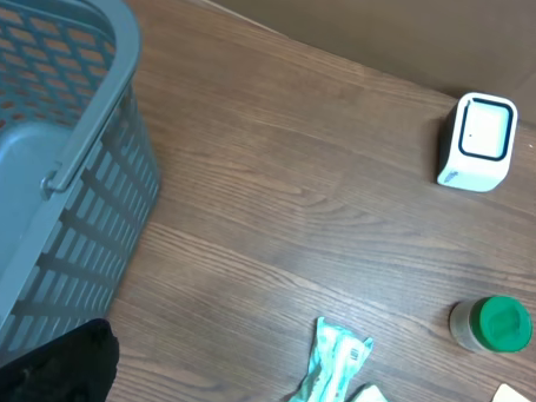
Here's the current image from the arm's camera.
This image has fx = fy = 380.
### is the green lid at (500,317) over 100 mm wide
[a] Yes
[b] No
[b]

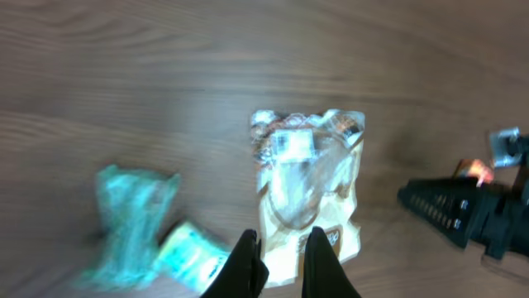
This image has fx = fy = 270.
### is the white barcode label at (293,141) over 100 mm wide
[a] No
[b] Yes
[a]

